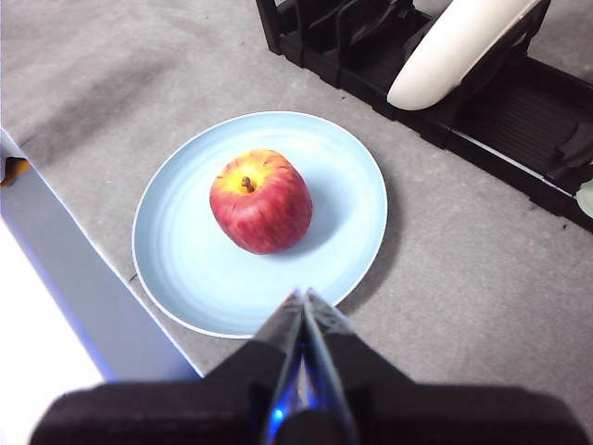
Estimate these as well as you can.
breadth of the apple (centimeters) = 6.5
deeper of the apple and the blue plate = blue plate
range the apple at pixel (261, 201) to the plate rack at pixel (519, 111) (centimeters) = 23.7
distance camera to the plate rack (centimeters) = 35.3
